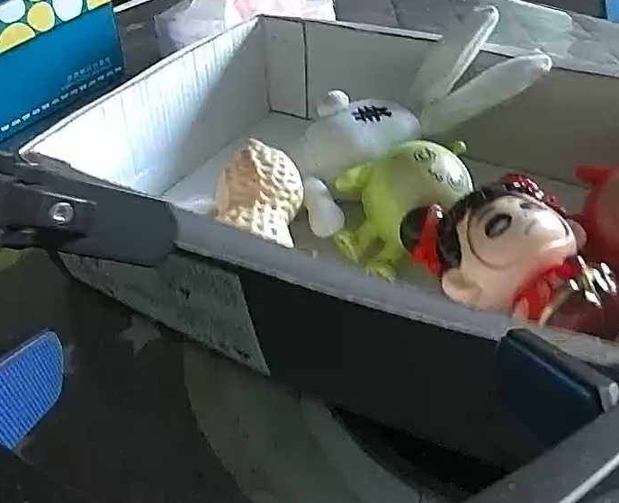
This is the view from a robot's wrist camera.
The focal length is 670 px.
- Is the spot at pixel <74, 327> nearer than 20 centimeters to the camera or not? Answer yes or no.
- no
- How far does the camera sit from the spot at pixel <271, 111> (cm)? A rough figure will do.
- about 43 centimeters
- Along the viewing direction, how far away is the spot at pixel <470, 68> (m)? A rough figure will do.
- about 0.34 meters
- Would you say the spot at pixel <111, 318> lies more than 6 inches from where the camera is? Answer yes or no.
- yes
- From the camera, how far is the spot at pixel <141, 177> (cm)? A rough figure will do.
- about 34 centimeters
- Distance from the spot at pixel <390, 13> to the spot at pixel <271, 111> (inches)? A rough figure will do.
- about 9 inches
